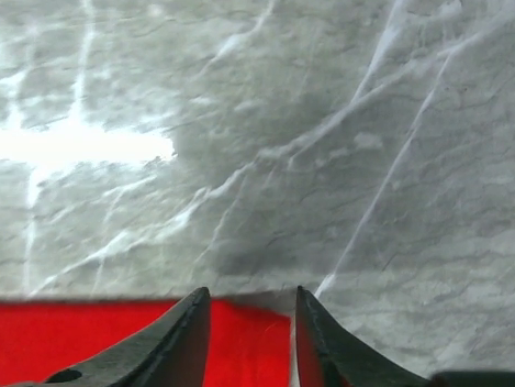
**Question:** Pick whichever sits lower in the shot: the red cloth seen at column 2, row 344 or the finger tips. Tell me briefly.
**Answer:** The red cloth seen at column 2, row 344 is lower in the shot.

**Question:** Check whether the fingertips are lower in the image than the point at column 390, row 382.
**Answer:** No.

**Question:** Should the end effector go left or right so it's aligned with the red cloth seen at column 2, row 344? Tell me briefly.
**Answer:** For the red cloth, it's left.

